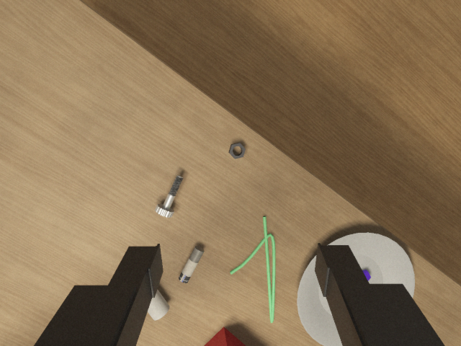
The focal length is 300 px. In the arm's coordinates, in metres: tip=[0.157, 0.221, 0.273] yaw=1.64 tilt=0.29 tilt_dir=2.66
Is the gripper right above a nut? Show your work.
Nut: at (241, 153)
Spot straight below the gripper: (207, 171)
Error right in the picture ≈ 0.045 m
Error up in the picture ≈ 0.024 m
Picture right, in the arm's axes = (cos(yaw), sin(yaw)) = (cos(1.64), sin(1.64)) = (-0.069, 0.998)
Picture up, in the arm's axes = (-sin(yaw), cos(yaw)) = (-0.998, -0.069)
Move = error right · picture right + error up · picture up = 0.045 · (-0.069, 0.998) + 0.024 · (-0.998, -0.069) = (-0.027, 0.043) m
Target = tip + move = (0.157, 0.221) + (-0.027, 0.043) = (0.130, 0.264) m
Length of the move = √((-0.027)² + 0.043²) = 0.051 m
Lined up (within 0.02 m)? 0.051 ≥ 0.02, so no
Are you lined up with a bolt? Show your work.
Bolt: at (169, 199)
Spot straight below the gripper: (207, 171)
Error right in the picture ≈ -0.049 m
Error up in the picture ≈ -0.033 m
Picture right, in the arm's axes = (cos(yaw), sin(yaw)) = (cos(1.64), sin(1.64)) = (-0.069, 0.998)
Picture up, in the arm's axes = (-sin(yaw), cos(yaw)) = (-0.998, -0.069)
Move = error right · picture right + error up · picture up = -0.049 · (-0.069, 0.998) + (-0.033) · (-0.998, -0.069) = (0.036, -0.047) m
Target = tip + move = (0.157, 0.221) + (0.036, -0.047) = (0.193, 0.174) m
Length of the move = √(0.036² + (-0.047)²) = 0.059 m
Lined up (within 0.02 m)? 0.059 ≥ 0.02, so no
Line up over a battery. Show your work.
Battery: at (191, 264)
Spot straight below the gripper: (207, 171)
Error right in the picture ≈ -0.025 m
Error up in the picture ≈ -0.125 m
Picture right, in the arm's axes = (cos(yaw), sin(yaw)) = (cos(1.64), sin(1.64)) = (-0.069, 0.998)
Picture up, in the arm's axes = (-sin(yaw), cos(yaw)) = (-0.998, -0.069)
Move = error right · picture right + error up · picture up = -0.025 · (-0.069, 0.998) + (-0.125) · (-0.998, -0.069) = (0.126, -0.016) m
Target = tip + move = (0.157, 0.221) + (0.126, -0.016) = (0.283, 0.205) m
Length of the move = √(0.126² + (-0.016)²) = 0.127 m
Already lined up (within 0.02 m)? 0.127 ≥ 0.02, so no
